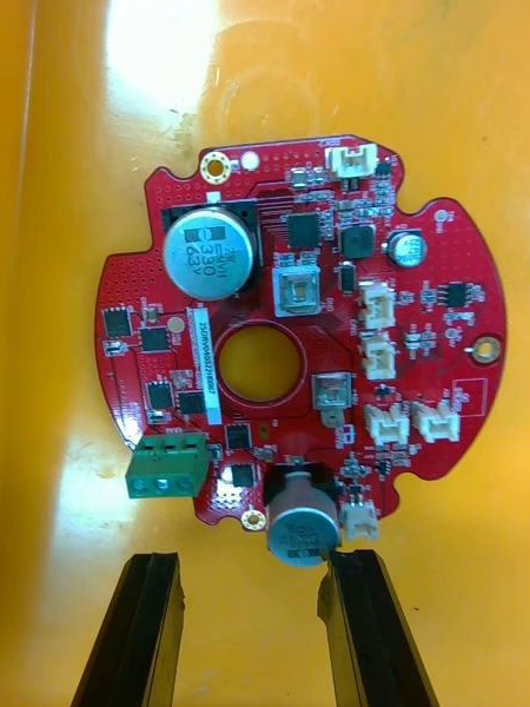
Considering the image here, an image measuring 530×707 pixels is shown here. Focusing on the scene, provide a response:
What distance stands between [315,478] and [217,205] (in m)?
0.065

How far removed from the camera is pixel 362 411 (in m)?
0.108

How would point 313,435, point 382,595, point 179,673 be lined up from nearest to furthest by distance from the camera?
point 382,595, point 313,435, point 179,673

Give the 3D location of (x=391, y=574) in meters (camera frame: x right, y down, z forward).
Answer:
(0.038, 0.066, 0.139)

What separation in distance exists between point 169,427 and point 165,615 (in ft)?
0.131

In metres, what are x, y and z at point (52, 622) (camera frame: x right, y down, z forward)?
(-0.060, 0.076, 0.129)

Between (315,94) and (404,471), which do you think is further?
(404,471)

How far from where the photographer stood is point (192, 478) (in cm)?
9.8

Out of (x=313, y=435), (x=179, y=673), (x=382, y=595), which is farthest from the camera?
(x=179, y=673)

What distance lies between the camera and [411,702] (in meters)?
0.068

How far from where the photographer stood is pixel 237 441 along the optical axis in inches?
4.33

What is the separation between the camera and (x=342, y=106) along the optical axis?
0.315 ft

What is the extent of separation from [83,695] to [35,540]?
0.061 metres

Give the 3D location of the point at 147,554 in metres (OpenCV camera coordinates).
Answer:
(-0.025, 0.042, 0.097)

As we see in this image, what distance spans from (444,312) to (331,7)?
66 mm

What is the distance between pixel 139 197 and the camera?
0.316ft

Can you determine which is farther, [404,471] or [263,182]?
[404,471]

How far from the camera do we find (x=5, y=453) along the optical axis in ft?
0.360

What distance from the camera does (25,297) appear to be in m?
0.100

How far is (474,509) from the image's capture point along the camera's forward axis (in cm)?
13.5

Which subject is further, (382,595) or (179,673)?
(179,673)

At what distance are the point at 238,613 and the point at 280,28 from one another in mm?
149

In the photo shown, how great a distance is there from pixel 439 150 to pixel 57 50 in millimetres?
81
